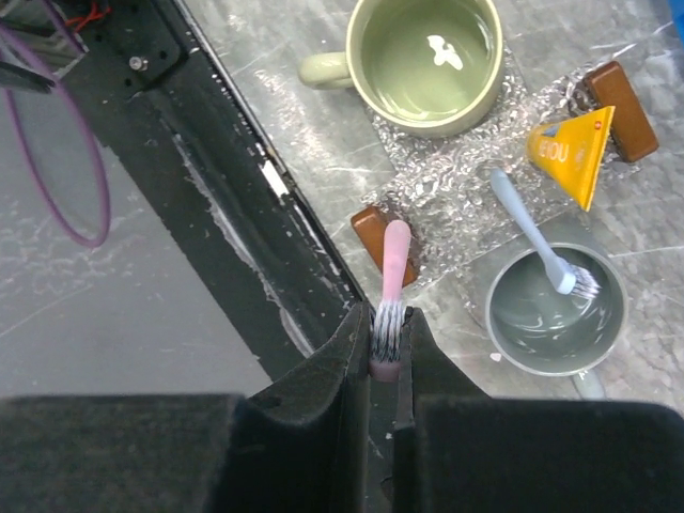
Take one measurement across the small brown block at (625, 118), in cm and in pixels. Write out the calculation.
Real size ≈ 5.8 cm
Endpoints: (600, 67), (644, 155)
Size in pixels = √((644 - 600)² + (155 - 67)²) = 98 px
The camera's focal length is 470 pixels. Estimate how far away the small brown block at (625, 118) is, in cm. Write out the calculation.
Distance from the camera = focal length × real size / size in pixels = 470 × 5.8 / 98 = 27.8 cm
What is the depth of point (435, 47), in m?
0.34
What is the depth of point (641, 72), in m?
0.33
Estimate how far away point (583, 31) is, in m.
0.33
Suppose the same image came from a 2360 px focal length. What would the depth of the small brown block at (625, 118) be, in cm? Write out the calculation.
Distance from the camera = focal length × real size / size in pixels = 2360 × 5.8 / 98 = 139.7 cm
